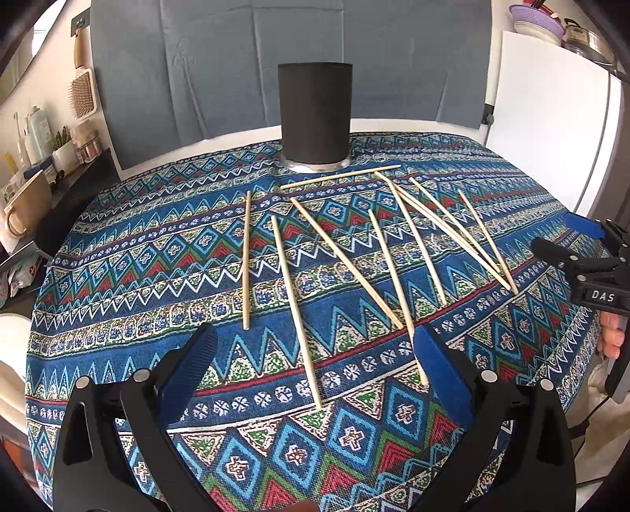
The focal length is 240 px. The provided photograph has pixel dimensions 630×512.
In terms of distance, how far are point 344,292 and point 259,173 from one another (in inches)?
9.20

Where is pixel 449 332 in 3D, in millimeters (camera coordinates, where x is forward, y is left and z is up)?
(164, -107, -60)

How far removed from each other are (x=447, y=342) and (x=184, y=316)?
8.30 inches

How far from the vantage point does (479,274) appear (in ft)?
0.674

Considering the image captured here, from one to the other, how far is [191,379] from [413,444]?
0.439 feet

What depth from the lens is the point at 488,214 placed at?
0.275 m

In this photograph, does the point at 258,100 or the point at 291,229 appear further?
the point at 258,100

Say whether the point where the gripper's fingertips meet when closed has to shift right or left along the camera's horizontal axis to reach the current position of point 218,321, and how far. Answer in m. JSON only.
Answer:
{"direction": "left", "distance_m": 0.074}

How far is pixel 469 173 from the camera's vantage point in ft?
1.236

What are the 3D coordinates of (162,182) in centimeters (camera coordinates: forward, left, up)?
(34.5, 26.1, 12.8)

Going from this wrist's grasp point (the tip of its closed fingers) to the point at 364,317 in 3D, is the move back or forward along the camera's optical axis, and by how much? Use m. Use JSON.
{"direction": "forward", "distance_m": 0.048}

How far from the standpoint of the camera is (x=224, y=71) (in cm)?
38.6

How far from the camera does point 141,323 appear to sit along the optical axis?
0.546ft

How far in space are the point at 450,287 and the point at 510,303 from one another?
7.3 cm

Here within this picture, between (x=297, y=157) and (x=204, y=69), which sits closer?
(x=297, y=157)

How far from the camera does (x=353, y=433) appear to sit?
11.8 cm

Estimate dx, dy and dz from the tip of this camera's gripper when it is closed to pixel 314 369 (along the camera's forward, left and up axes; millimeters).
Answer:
(20, -1, -41)

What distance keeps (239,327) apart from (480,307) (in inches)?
8.11

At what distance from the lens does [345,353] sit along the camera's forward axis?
157mm

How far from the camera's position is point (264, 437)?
116 millimetres

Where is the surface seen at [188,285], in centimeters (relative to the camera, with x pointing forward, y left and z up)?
(19.9, 11.5, -2.6)

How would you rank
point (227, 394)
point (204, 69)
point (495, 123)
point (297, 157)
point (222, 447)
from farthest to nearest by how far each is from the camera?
point (495, 123), point (204, 69), point (297, 157), point (227, 394), point (222, 447)

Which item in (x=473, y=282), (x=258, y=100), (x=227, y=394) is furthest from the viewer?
(x=258, y=100)

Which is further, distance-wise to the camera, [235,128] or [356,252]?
[235,128]

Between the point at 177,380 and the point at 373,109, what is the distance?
698 mm

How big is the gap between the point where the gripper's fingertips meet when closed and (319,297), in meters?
0.059

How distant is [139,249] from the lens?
0.231 m
